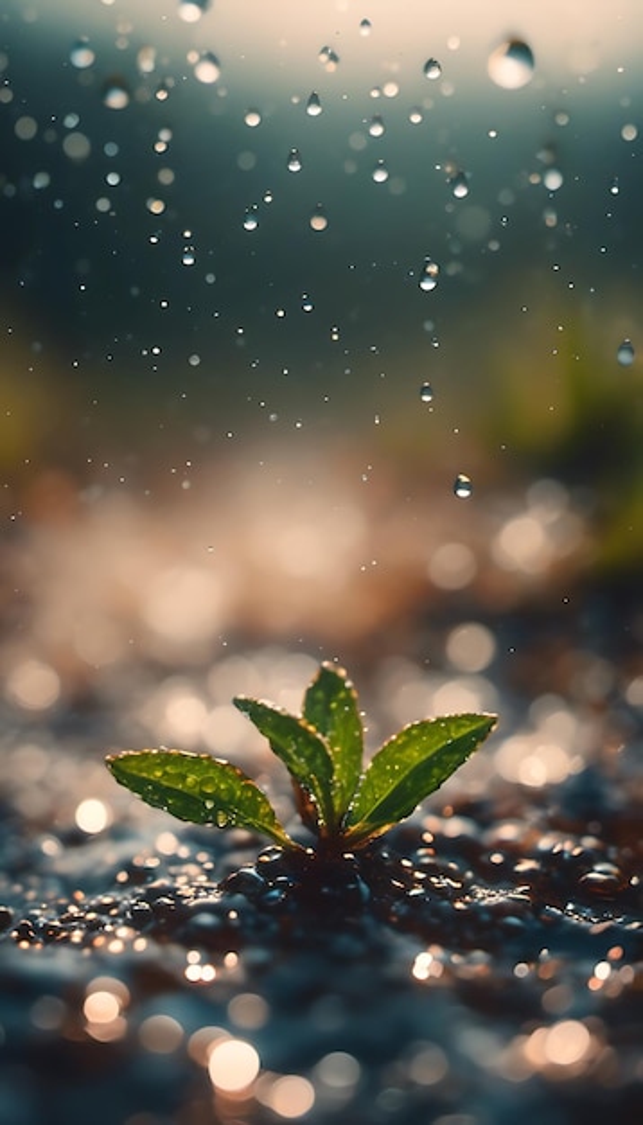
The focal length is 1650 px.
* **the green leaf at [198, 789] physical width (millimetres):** 11
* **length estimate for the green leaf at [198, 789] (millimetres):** 33
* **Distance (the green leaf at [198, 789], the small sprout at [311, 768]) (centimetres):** 2
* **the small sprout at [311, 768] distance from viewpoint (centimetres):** 27
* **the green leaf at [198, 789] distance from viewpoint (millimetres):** 264
